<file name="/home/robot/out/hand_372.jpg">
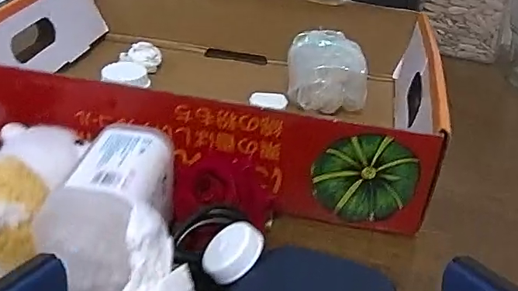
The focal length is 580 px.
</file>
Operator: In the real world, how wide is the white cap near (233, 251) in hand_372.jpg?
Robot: 3.1 cm
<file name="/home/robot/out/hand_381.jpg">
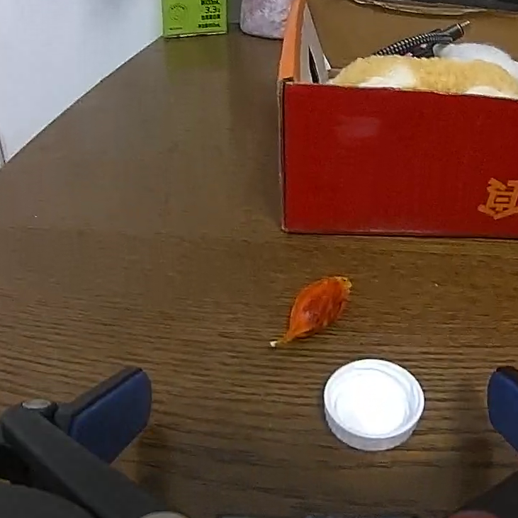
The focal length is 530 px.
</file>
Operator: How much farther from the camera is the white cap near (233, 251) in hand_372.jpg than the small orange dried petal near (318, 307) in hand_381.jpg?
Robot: 7.6 cm
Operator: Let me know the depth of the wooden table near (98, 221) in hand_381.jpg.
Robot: 24.7 cm
